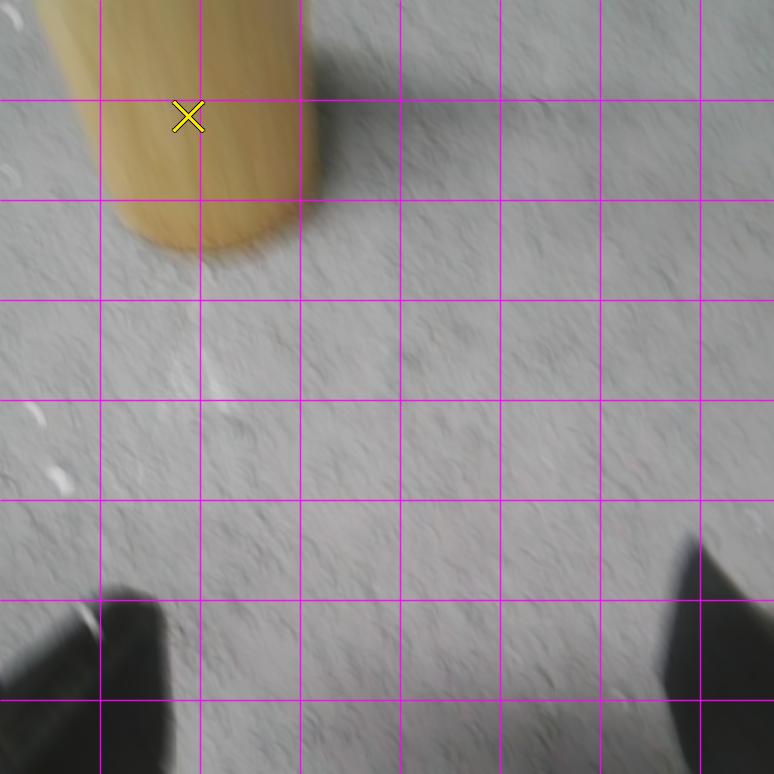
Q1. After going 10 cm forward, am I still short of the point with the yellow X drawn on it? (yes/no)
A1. Yes.

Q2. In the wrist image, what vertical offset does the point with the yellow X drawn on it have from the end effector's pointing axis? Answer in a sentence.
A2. Viewed through the wrist-mounted camera, the point with the yellow X drawn on it is displaced vertically from the gripper's boresight by 6.0 cm up.

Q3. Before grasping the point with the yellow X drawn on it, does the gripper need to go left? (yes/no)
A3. Yes.

